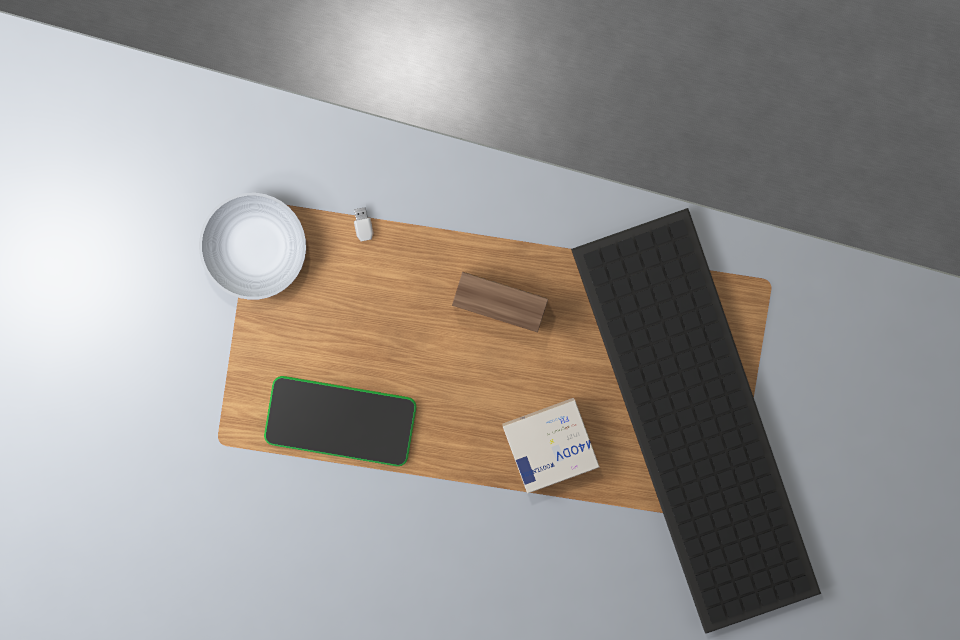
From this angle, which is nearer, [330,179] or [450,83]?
[330,179]

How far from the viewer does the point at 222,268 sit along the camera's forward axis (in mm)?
1515

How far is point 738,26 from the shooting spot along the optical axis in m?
2.211

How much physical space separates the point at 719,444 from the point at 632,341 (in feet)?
0.467

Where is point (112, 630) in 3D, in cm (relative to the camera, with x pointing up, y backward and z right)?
(-33.3, -154.7, -39.5)

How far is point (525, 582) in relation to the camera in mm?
1544

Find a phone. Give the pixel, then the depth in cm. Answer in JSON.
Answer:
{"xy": [340, 421], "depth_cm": 152.7}

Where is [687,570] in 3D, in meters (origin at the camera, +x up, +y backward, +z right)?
(-0.266, -1.529, 0.220)

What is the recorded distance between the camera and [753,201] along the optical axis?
222.2 centimetres

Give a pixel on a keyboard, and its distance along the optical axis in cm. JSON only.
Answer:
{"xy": [696, 420], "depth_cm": 152.2}

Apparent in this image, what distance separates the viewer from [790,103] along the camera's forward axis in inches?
87.23

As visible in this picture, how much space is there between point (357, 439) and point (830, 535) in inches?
20.31

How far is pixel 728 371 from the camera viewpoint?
1516 millimetres

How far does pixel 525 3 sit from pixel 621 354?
2.851ft

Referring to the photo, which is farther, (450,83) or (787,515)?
(450,83)

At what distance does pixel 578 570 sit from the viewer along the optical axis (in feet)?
5.065

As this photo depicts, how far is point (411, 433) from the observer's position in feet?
5.017

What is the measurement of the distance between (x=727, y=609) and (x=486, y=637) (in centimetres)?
25.8
